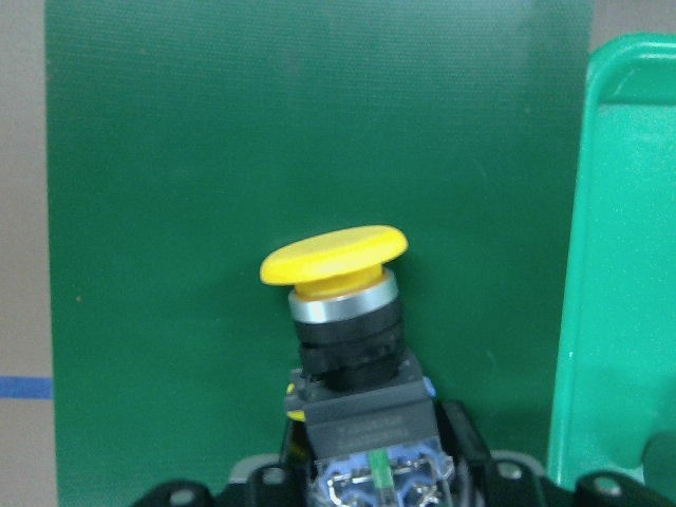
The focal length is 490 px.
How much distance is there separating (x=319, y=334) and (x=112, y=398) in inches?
2.77

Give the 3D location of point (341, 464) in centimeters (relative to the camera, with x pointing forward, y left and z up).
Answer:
(12.1, 0.0, -5.2)

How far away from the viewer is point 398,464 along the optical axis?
121mm

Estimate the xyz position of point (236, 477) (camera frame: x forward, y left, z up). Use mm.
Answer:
(113, 24, -52)

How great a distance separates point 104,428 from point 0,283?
0.10 meters

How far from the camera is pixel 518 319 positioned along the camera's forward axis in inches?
5.91

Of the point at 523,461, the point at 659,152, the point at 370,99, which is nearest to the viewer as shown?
the point at 523,461

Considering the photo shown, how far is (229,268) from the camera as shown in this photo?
0.14 meters

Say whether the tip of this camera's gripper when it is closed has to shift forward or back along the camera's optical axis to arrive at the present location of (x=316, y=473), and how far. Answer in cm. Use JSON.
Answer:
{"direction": "back", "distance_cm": 3.6}

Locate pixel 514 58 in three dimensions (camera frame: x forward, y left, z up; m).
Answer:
(0.141, -0.050, 0.056)

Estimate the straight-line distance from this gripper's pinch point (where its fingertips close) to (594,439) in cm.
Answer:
13.0

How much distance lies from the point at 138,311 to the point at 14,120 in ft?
0.38

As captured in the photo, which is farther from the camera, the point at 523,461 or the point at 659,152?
the point at 659,152

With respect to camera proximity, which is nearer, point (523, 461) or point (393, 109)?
point (523, 461)

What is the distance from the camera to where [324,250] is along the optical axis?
12.1 cm

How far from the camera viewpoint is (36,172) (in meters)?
0.20

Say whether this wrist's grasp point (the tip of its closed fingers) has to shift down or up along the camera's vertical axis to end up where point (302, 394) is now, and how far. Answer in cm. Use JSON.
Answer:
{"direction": "up", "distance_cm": 2.2}

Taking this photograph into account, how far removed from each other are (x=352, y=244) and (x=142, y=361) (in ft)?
0.24

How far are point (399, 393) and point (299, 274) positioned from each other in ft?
0.12

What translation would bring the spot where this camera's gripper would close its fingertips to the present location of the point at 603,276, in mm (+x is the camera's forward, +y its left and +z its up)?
(59, -106, 48)

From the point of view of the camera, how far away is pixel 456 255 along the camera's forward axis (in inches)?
5.78

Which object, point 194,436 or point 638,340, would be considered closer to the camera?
point 194,436

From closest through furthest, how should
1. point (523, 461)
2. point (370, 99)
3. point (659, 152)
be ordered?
point (523, 461), point (370, 99), point (659, 152)

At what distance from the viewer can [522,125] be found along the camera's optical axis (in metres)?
0.14

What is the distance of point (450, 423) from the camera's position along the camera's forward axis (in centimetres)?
14.2

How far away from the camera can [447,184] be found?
14.4cm
